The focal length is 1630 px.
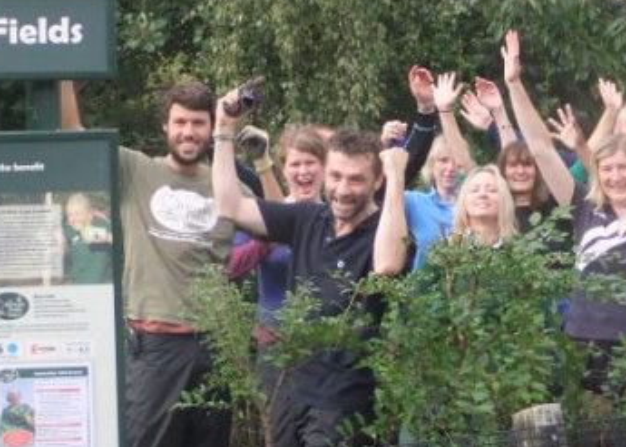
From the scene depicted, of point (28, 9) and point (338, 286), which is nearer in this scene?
point (28, 9)

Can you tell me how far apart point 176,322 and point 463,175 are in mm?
1699

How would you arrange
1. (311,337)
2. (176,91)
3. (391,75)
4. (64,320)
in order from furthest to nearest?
(391,75)
(176,91)
(311,337)
(64,320)

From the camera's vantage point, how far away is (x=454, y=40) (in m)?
13.0

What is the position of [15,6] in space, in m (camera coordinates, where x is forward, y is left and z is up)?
(4.19, 0.77, 0.56)

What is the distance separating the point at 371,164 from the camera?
5741 mm

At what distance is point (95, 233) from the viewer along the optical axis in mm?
4134

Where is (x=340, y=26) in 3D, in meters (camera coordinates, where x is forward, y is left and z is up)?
(11.92, -0.20, 1.44)

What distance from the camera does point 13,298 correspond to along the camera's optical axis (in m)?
4.10

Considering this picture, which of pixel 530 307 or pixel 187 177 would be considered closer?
pixel 530 307

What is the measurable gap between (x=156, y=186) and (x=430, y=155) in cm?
170

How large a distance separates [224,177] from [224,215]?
0.14 metres

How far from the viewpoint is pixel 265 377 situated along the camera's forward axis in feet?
17.8

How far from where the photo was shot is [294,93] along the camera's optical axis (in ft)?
39.0

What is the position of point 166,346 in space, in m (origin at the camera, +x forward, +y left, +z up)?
(5.99, 0.54, -0.45)

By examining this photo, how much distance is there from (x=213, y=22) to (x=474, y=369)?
778cm

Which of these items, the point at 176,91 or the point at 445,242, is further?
the point at 176,91

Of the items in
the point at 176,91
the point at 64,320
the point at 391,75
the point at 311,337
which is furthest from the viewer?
the point at 391,75

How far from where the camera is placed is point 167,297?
19.5ft

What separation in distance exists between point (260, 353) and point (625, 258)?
3.96ft

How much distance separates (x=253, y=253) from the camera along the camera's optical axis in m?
6.37

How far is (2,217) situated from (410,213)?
2227 millimetres

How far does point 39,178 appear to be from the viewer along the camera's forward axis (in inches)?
163
